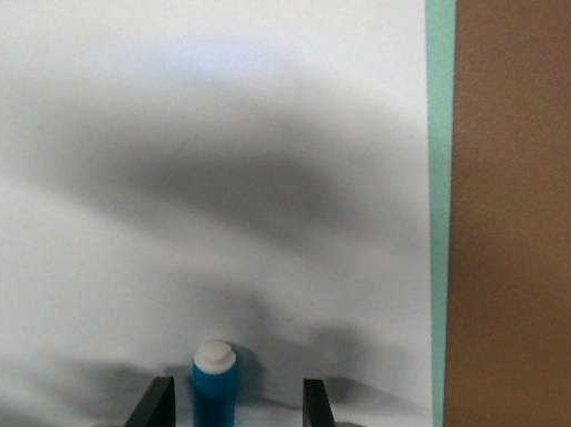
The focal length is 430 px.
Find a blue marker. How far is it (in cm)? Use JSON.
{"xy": [214, 361], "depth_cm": 15.2}
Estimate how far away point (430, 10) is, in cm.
12.9
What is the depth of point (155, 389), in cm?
14.6
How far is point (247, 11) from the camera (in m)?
0.13
